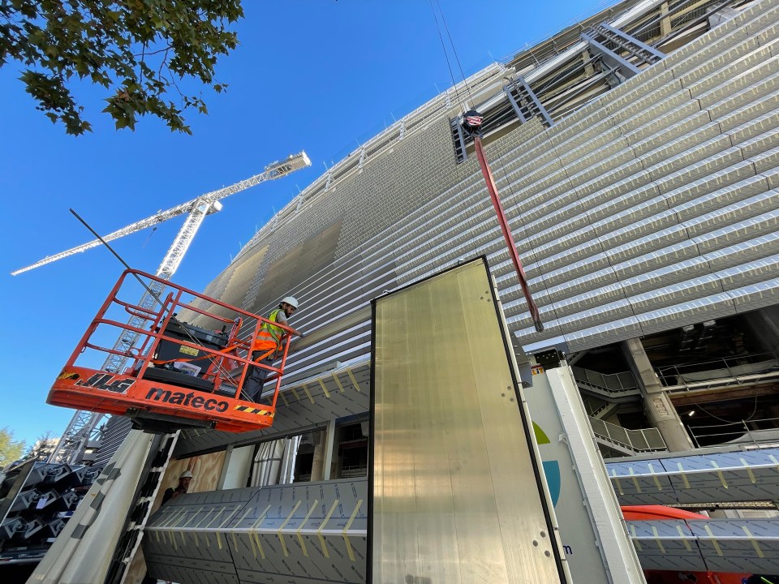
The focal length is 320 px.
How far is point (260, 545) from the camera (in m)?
3.455
